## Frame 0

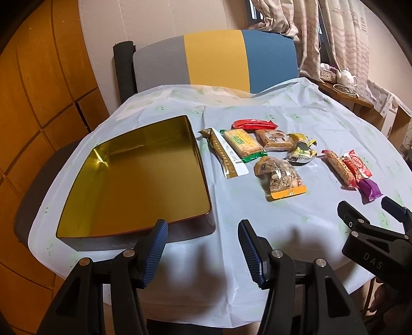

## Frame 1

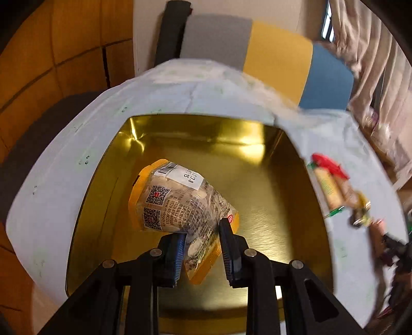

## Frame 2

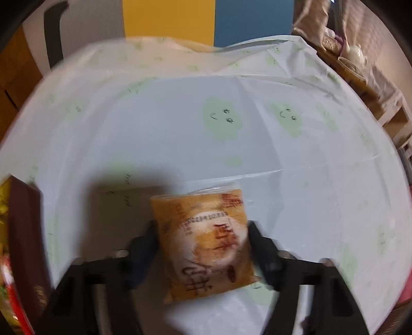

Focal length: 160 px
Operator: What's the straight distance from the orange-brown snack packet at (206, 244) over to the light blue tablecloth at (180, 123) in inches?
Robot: 4.7in
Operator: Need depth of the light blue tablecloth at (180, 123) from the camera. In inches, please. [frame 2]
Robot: 6.1in
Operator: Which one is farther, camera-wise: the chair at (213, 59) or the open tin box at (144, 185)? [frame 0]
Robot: The chair
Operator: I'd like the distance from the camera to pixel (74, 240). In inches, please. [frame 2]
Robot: 4.0in
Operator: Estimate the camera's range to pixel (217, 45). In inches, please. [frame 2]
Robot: 19.2in
